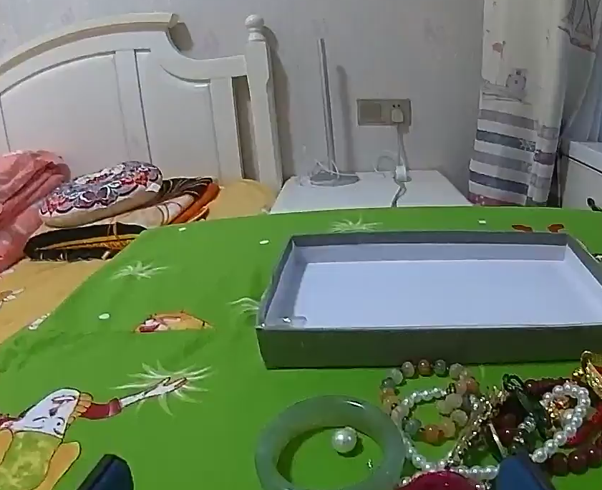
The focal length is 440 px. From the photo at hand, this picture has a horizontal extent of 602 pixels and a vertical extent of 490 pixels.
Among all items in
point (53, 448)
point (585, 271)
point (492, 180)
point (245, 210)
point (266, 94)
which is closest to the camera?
point (53, 448)

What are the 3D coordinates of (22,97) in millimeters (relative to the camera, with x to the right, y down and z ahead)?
(-1053, -624, 1392)

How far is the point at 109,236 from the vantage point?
3.349 ft

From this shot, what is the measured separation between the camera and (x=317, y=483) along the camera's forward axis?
20.3cm

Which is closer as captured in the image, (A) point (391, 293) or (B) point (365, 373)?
(B) point (365, 373)

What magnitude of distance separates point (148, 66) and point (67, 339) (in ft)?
4.08

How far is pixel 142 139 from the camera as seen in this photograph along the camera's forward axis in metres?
1.45

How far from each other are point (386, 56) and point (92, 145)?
1047 millimetres

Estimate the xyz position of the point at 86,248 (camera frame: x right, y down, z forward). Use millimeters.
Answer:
(-549, -10, 1047)

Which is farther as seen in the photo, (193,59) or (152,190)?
(193,59)

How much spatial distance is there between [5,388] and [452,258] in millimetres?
433

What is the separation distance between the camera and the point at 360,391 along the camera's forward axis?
0.27 m

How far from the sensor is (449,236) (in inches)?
16.58

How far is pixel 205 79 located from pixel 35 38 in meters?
0.76

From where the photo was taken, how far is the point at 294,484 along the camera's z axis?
20.4 cm

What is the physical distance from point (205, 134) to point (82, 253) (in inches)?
23.22

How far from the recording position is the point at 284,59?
4.458 ft

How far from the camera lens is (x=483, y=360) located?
0.901 feet

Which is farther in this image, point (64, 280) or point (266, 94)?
point (266, 94)

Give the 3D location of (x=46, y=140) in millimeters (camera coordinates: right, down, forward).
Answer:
(-958, -441, 1459)

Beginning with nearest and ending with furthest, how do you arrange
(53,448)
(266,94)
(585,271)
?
(53,448), (585,271), (266,94)

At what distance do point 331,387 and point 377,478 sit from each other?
0.293 feet

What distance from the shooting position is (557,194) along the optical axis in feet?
3.06
